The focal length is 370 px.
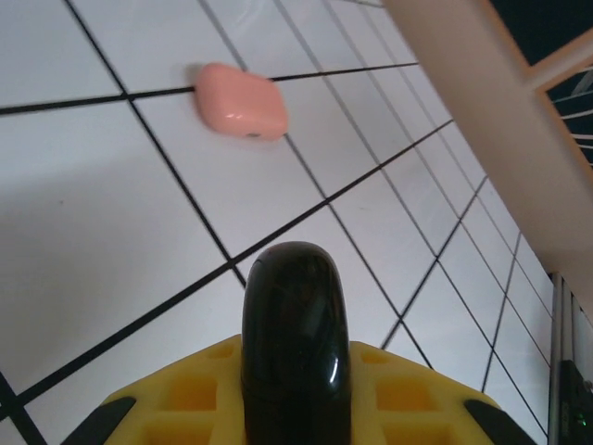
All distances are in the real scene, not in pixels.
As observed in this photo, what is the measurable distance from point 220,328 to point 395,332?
0.447ft

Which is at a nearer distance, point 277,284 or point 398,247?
point 277,284

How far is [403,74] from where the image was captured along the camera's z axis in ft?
1.592

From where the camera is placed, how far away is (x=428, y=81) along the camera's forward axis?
553mm

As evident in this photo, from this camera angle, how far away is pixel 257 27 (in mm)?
293

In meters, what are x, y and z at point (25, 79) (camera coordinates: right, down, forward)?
(-0.115, -0.062, 0.155)

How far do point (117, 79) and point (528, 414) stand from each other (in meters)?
0.424

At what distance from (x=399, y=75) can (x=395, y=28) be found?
0.128 meters

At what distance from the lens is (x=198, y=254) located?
0.177 metres

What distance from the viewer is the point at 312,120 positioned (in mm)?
292

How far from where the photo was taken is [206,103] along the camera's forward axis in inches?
8.12

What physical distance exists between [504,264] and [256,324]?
472 mm

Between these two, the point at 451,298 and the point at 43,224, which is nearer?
the point at 43,224

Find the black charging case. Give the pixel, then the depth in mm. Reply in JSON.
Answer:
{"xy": [296, 316], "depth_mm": 64}

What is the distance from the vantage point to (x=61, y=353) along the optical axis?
12.6 centimetres

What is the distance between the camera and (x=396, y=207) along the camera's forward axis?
32.7 cm

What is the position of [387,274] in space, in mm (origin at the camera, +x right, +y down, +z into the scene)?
(70, 38, 276)

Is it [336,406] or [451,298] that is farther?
[451,298]
